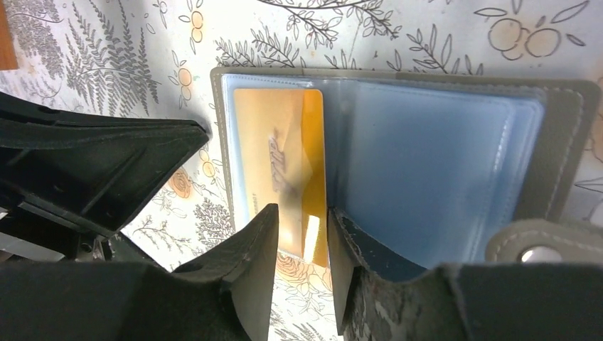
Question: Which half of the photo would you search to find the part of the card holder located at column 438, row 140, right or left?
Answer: Right.

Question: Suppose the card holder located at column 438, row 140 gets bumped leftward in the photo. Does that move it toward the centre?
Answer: Yes.

